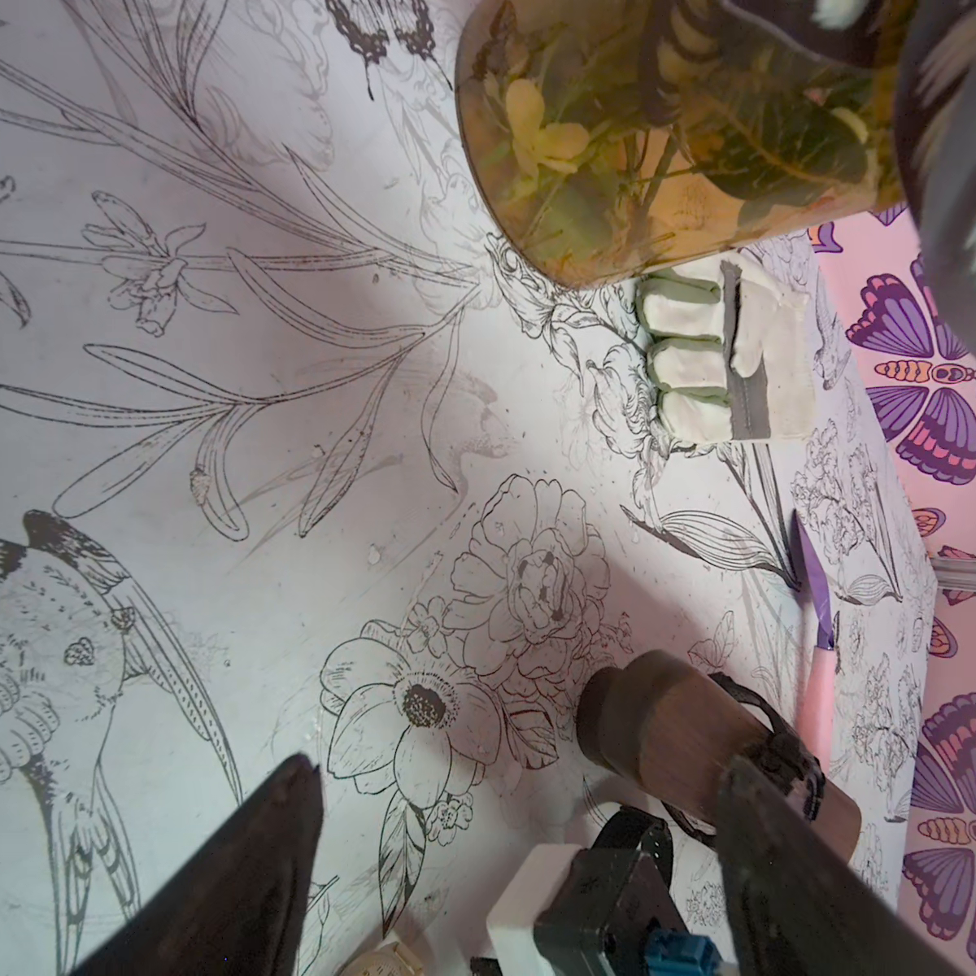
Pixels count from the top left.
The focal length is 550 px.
Current distance from fingertips to the black watch located at (783, 752)? Reply in plain English. 206 mm from the fingertips.
Is the stand located at (671, 744) at a distance of less than 84 mm from the tips of the gripper fingers? No
